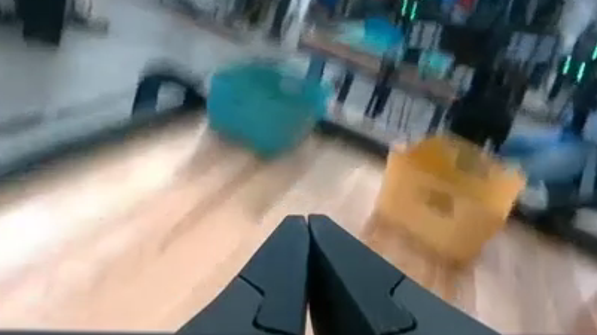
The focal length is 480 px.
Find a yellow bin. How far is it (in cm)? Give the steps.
Pixel: (450, 215)
Endpoints: (388, 165), (504, 223)
Size in the image = √((504 - 388)² + (223 - 165)²) = 130 px
Real size ≈ 13.2 cm
Depth = focal length × real size / size in the image = 480 × 13.2 / 130 = 48.7 cm
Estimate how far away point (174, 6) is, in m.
4.965
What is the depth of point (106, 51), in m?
3.673
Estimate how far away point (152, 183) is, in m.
0.487
